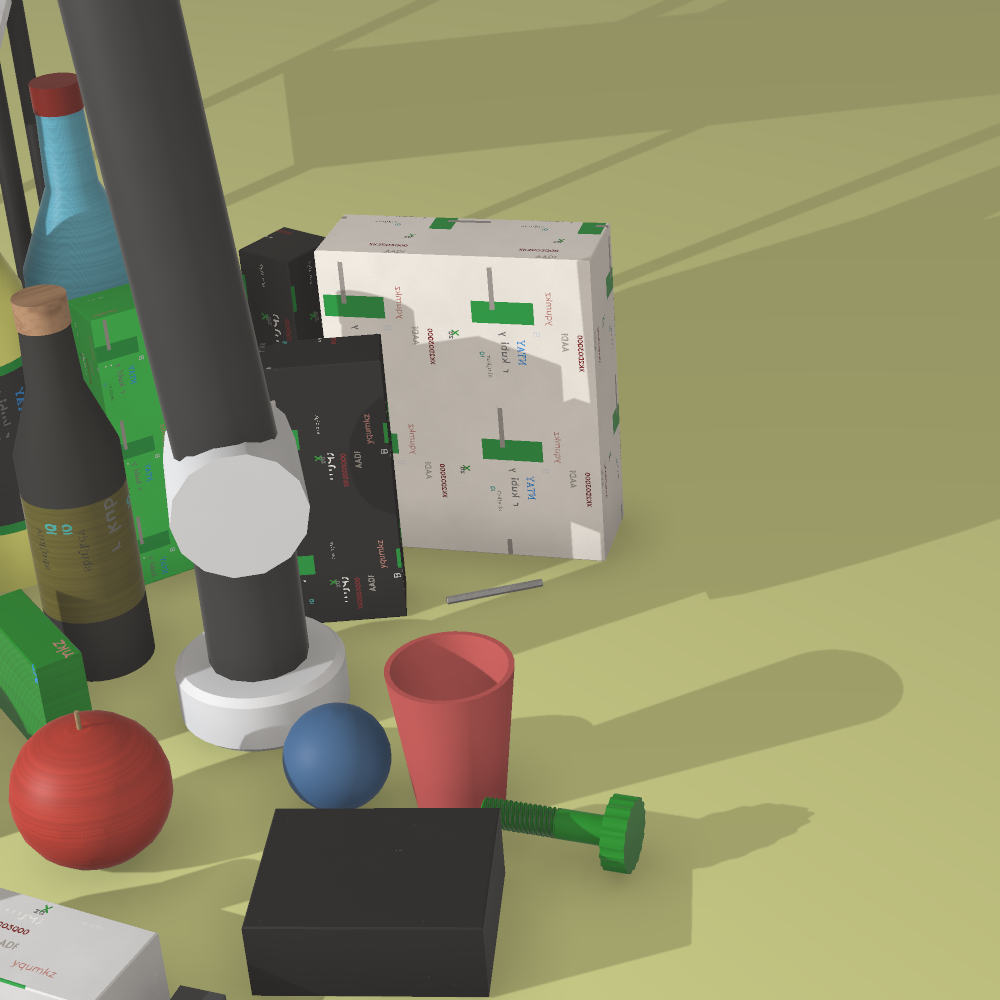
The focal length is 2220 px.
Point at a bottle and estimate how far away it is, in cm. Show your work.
Position in the image: (76, 497)
Opposite edges: (35, 286), (109, 679)
Apparent span = sqrt((109 - 35)^2 + (679 - 286)^2) = 400 px
Real span: about 23.6 cm
Depth = focal length * real span / apparent span = 2220 * 23.6 / 400 = 131.0 cm
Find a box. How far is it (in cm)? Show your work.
Position in the image: (489, 375)
Opposite edges: (461, 218), (476, 551)
Apparent span = sqrt((476 - 461)^2 + (551 - 218)^2) = 333 px
Real span: about 20.8 cm
Depth = focal length * real span / apparent span = 2220 * 20.8 / 333 = 138.7 cm
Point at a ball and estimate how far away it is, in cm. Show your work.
Position in the image: (336, 756)
Opposite edges: (283, 755), (390, 755)
Apparent span = 390 - 283 = 107 px
Real span: about 5.5 cm
Depth = focal length * real span / apparent span = 2220 * 5.5 / 107 = 114.1 cm
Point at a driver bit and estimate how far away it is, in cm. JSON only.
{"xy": [494, 591], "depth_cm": 133.9}
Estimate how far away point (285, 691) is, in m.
1.203
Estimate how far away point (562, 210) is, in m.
1.875
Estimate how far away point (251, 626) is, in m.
1.196
